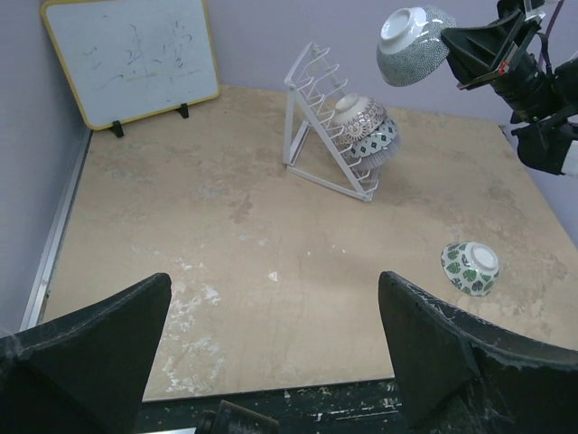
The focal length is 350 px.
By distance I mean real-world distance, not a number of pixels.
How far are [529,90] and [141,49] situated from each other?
0.667m

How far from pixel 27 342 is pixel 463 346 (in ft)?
0.311

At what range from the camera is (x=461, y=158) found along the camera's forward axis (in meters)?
0.944

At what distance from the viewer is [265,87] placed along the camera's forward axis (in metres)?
0.907

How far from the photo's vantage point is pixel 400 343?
0.386 feet

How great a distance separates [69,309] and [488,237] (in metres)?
0.829

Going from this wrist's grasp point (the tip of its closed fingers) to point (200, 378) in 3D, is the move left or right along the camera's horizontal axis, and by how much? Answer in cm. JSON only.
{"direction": "left", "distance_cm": 12.4}

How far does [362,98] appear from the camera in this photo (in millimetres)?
672

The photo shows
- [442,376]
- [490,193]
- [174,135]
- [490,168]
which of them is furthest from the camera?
[490,168]

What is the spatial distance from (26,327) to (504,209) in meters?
0.994

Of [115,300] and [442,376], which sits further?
[115,300]

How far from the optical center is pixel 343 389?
0.538 m

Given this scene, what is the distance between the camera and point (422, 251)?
72.6 cm

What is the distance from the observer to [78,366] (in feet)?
0.271

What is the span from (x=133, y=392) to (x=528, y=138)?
0.570 m

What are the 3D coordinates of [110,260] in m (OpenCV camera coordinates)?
(-0.291, 0.065, 0.556)

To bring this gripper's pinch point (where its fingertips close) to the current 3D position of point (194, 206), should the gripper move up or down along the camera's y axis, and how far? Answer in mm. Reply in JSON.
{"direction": "up", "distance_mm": 50}

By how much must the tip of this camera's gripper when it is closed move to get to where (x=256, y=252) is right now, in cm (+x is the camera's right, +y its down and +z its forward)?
(-5.7, 3.3, 48.1)

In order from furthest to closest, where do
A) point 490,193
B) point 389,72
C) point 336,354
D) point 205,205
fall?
1. point 490,193
2. point 205,205
3. point 336,354
4. point 389,72

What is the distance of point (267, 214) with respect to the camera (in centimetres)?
68.2

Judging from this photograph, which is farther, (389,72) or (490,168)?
(490,168)

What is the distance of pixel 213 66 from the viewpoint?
784 millimetres

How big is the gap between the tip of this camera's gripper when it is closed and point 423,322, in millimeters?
67

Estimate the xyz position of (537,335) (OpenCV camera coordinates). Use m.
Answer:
(0.477, 0.226, 0.678)

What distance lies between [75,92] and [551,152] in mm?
778

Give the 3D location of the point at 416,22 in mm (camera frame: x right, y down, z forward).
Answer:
(158, -253, 445)

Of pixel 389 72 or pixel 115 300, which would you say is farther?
pixel 389 72
